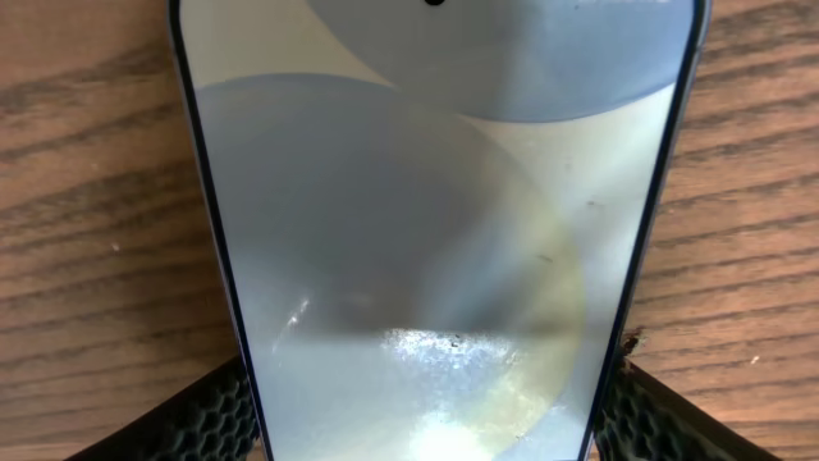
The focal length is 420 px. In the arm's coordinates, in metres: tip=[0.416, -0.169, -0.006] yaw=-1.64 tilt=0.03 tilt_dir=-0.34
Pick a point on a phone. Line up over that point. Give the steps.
Phone: at (433, 135)
Going straight down, the gripper lands at: (406, 378)
Offset right in the picture ≈ 0.004 m
Offset up in the picture ≈ 0.057 m
Picture right, in the arm's axes = (cos(yaw), sin(yaw)) = (cos(-1.64), sin(-1.64)) = (-0.069, -0.998)
Picture up, in the arm's axes = (-sin(yaw), cos(yaw)) = (0.998, -0.069)
Move = offset right · picture right + offset up · picture up = 0.004 · (-0.069, -0.998) + 0.057 · (0.998, -0.069) = (0.057, -0.008) m
Goal = tip + move = (0.416, -0.169) + (0.057, -0.008) = (0.473, -0.177) m
Distance to move = √(0.057² + (-0.008)²) = 0.058 m
Lined up to begin with (within 0.02 m)? 0.058 ≥ 0.02, so no
